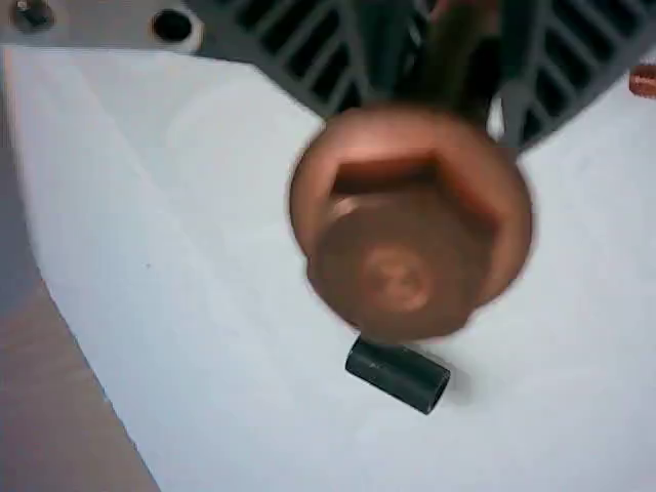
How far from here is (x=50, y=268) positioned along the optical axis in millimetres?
228

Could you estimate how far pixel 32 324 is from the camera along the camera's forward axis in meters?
0.22

